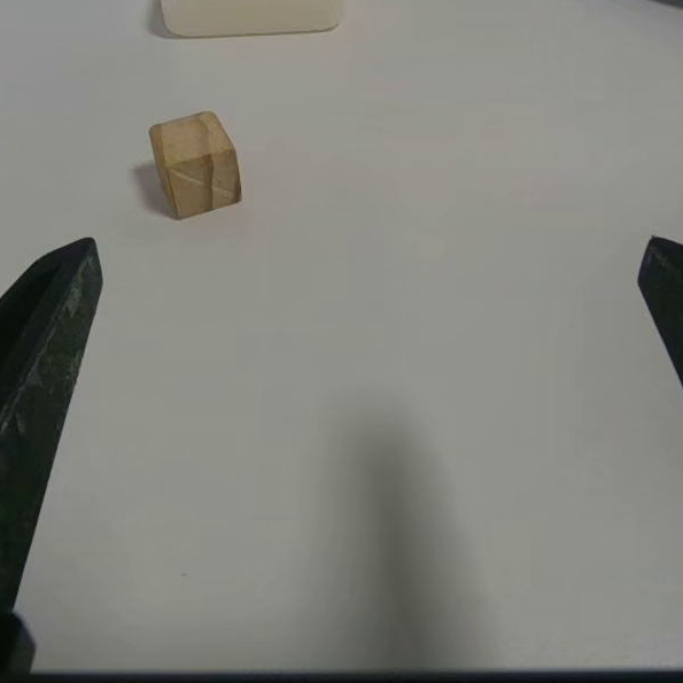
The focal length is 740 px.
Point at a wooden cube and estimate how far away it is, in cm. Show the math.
Position in the image: (195, 153)
Opposite edges: (184, 117), (210, 210)
Size in the image = sqrt((210 - 184)**2 + (210 - 117)**2) = 97 px
Physical size ~ 3.4 cm
Depth = focal length * physical size / size in the image = 740 * 3.4 / 97 = 25.9 cm
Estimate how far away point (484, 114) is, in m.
0.301
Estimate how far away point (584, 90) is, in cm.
30.9
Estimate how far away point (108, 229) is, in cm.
26.6
